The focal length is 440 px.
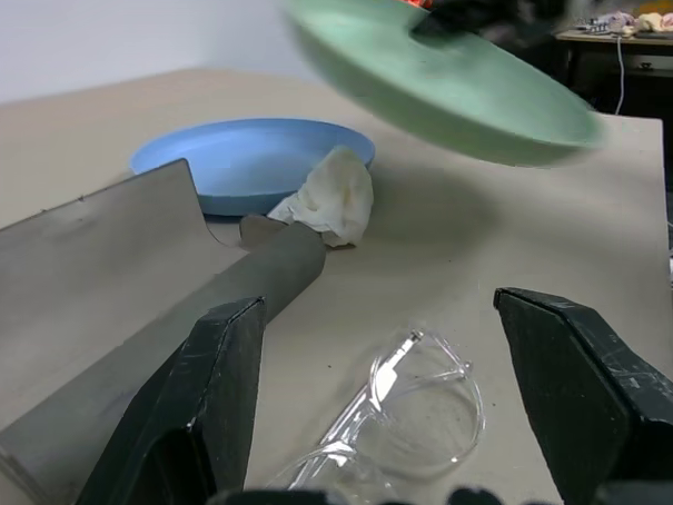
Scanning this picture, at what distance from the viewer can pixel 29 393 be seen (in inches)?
6.48

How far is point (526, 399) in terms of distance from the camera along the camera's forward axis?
90 millimetres

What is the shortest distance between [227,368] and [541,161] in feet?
0.661

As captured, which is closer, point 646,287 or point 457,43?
point 646,287

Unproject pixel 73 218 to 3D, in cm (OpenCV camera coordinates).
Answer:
(-11.8, -1.5, 19.6)

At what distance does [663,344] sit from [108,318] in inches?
10.18

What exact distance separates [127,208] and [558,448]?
210 millimetres

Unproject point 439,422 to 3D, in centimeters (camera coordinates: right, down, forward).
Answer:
(3.9, 6.4, 16.3)

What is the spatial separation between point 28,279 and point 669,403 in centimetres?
21.7

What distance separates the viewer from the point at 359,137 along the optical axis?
15.13 inches

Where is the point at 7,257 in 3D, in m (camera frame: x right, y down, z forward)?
(-0.134, 0.002, 0.176)

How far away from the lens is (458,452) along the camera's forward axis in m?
0.153

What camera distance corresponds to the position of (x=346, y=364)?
18.6cm

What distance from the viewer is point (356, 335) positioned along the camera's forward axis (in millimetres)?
201

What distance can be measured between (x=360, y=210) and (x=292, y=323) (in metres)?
0.084

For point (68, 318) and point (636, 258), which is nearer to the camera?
point (68, 318)

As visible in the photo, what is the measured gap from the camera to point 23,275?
18.3 centimetres

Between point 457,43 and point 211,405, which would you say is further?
point 457,43

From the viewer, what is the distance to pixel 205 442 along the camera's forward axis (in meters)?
0.060

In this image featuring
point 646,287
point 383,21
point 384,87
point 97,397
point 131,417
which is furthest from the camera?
point 383,21

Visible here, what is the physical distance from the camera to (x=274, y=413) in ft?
0.536

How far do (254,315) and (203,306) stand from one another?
0.092 meters

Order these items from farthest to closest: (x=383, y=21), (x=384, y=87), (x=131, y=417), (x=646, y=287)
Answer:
(x=383, y=21) → (x=646, y=287) → (x=384, y=87) → (x=131, y=417)
